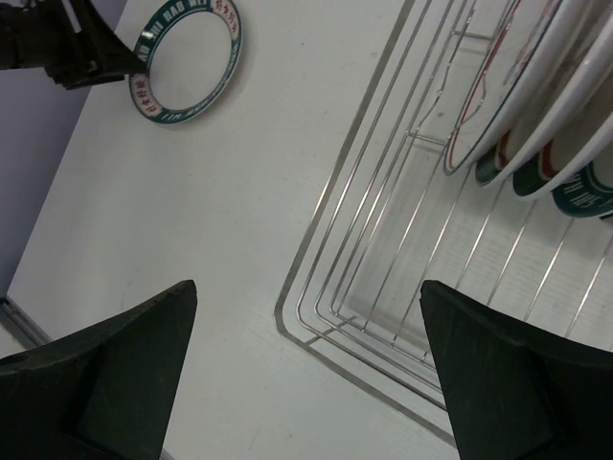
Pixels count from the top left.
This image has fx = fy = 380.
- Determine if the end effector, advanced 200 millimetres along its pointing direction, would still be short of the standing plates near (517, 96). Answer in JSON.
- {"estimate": false}
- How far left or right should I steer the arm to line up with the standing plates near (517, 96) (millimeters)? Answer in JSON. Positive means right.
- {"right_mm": 116}
